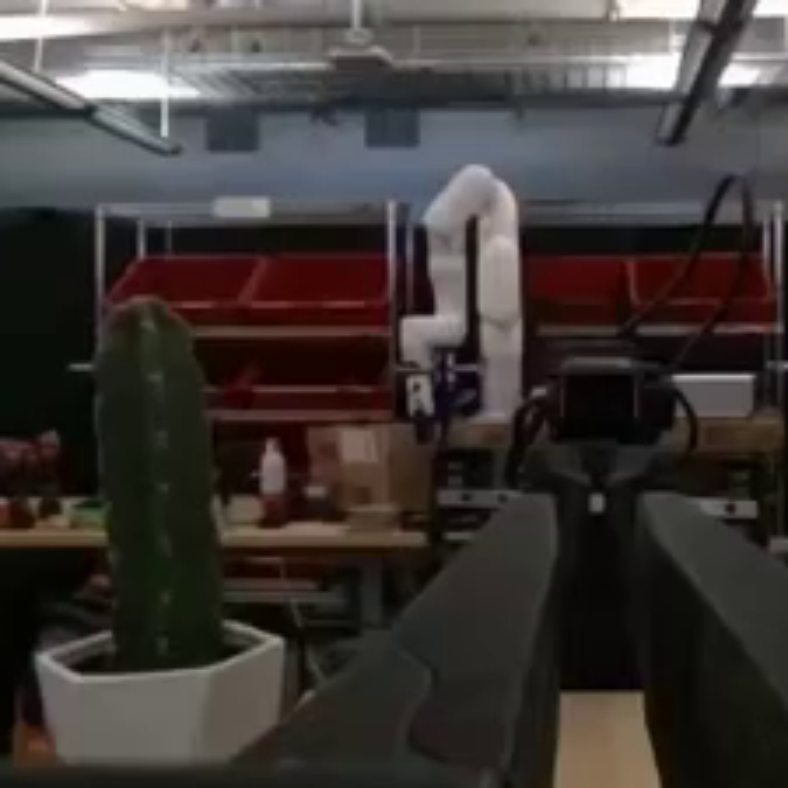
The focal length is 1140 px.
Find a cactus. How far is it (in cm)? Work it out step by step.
Pixel: (148, 411)
Endpoints: (101, 488), (213, 479)
Span in pixels = sqrt((213 - 101)^2 + (488 - 479)^2) = 112 px
Real span: about 6.5 cm
Depth = focal length * real span / span in pixels = 1140 * 6.5 / 112 = 66.2 cm
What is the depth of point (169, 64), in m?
4.880
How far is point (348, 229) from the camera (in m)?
4.175
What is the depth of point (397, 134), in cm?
520.0
